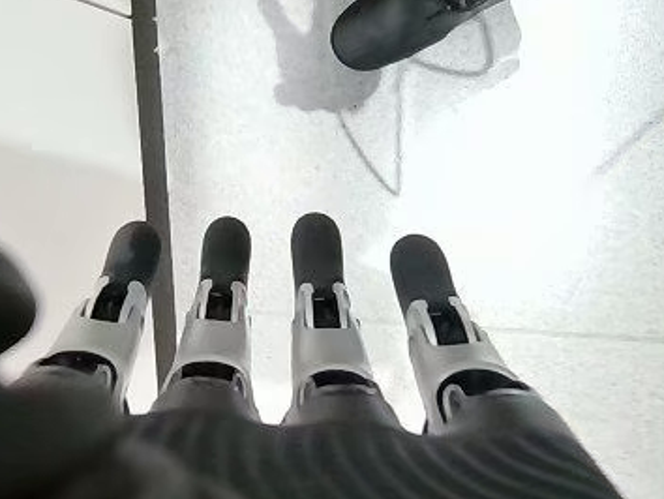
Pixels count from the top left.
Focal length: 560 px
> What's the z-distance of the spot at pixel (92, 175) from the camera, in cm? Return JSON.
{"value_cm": 40.1}
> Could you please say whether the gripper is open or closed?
The gripper is open, with its fingers extended.
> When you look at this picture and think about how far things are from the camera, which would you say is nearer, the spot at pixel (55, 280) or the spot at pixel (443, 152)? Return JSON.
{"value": "spot at pixel (55, 280)"}
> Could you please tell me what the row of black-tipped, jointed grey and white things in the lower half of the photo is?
They are the fingers of a robotic hand.
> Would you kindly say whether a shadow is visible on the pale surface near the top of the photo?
Yes, a grey shadow is visible on the pale surface there.
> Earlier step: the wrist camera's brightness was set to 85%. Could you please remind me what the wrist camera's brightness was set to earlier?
85%
